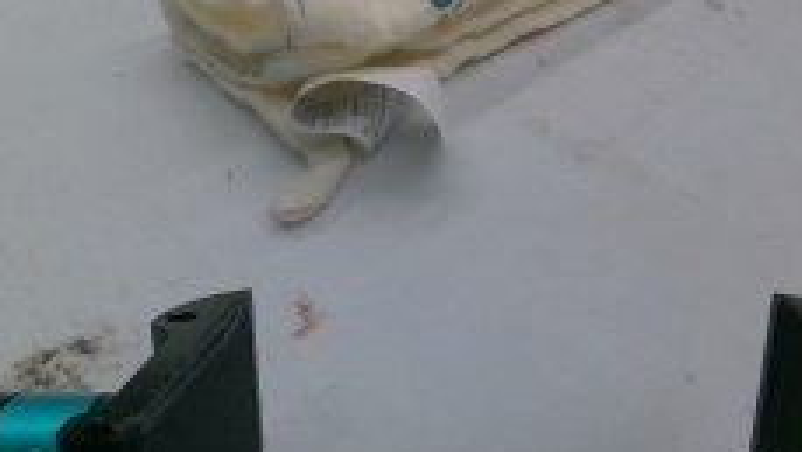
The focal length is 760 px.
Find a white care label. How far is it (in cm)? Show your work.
Pixel: (348, 103)
Opposite edges: (296, 122), (438, 98)
Apparent size = √((438 - 296)² + (122 - 98)²) = 144 px
Physical size ≈ 3.8 cm
Depth = focal length · physical size / apparent size = 760 · 3.8 / 144 = 20.1 cm
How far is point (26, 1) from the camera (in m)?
0.252
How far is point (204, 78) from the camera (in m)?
0.227
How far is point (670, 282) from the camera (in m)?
0.181
